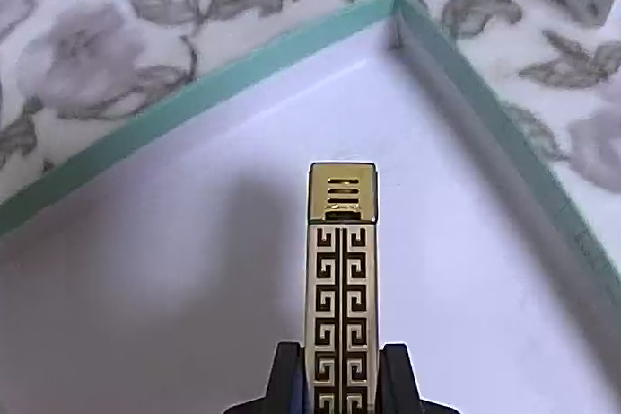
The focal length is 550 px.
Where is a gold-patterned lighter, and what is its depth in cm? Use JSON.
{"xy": [341, 316], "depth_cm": 11.1}
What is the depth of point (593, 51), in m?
0.193
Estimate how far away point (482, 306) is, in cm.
16.6
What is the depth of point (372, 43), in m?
0.196
